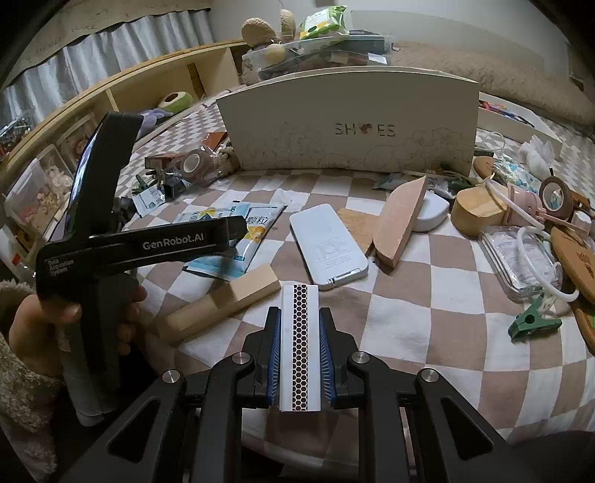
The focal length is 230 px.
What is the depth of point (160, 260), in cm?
10.5
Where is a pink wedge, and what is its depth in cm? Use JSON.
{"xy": [400, 223], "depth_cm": 15.6}
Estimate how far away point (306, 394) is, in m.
0.086
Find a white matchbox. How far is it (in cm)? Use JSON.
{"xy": [299, 346], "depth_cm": 10.0}
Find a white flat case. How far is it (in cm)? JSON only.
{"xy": [327, 245], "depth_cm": 16.4}
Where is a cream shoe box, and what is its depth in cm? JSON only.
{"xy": [350, 123], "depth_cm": 20.6}
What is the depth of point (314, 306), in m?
0.112
